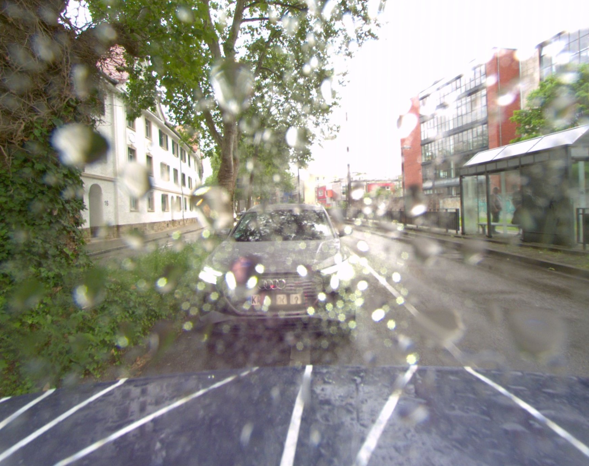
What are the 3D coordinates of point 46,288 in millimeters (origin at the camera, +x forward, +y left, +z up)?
(3232, 2438, -536)

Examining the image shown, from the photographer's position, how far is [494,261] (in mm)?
8590

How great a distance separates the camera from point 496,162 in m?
9.79

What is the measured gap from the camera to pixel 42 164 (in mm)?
3249

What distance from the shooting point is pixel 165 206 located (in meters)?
29.5

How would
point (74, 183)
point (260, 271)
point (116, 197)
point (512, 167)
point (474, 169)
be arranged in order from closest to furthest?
point (260, 271) < point (74, 183) < point (512, 167) < point (474, 169) < point (116, 197)

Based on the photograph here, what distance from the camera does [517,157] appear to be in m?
8.99

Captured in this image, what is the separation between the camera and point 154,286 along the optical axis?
5564 mm

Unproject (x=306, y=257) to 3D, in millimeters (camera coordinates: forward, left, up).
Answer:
(3817, -156, -295)

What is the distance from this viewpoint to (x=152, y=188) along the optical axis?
2603cm

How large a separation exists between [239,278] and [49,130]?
2489 millimetres

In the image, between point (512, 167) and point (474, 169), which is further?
point (474, 169)

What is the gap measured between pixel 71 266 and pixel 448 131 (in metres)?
43.7

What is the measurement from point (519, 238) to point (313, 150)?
1481 centimetres

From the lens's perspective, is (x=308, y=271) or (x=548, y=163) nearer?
(x=308, y=271)

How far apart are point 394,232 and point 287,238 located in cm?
1185

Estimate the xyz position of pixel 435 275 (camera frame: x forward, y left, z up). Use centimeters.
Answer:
(704, -325, -97)

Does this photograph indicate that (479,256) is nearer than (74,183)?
No

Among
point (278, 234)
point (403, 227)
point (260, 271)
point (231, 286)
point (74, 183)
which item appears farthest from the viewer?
point (403, 227)

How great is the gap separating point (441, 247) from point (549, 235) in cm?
379

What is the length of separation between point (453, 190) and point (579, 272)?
36.4m

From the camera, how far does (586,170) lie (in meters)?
7.25

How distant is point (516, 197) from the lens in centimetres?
979
